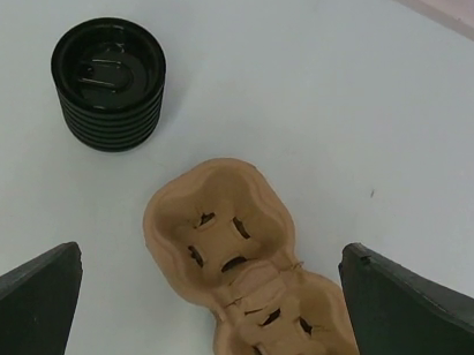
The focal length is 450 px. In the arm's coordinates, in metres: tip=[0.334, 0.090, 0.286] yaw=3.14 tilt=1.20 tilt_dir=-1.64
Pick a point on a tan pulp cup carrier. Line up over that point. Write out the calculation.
Tan pulp cup carrier: at (219, 229)
Going straight down, the gripper lands at: (169, 309)
Offset right in the image ≈ 0.039 m
Offset up in the image ≈ 0.063 m
Image right, in the arm's axes = (cos(yaw), sin(yaw)) = (cos(3.14), sin(3.14)) = (-1.000, 0.002)
Image up, in the arm's axes = (-sin(yaw), cos(yaw)) = (-0.002, -1.000)
Move = offset right · image right + offset up · image up = 0.039 · (-1.000, 0.002) + 0.063 · (-0.002, -1.000) = (-0.039, -0.063) m
Target = tip + move = (0.334, 0.090) + (-0.039, -0.063) = (0.295, 0.027) m
Length of the move = √((-0.039)² + (-0.063)²) = 0.074 m
Lined up before the move (within 0.02 m)? 0.074 ≥ 0.02, so no
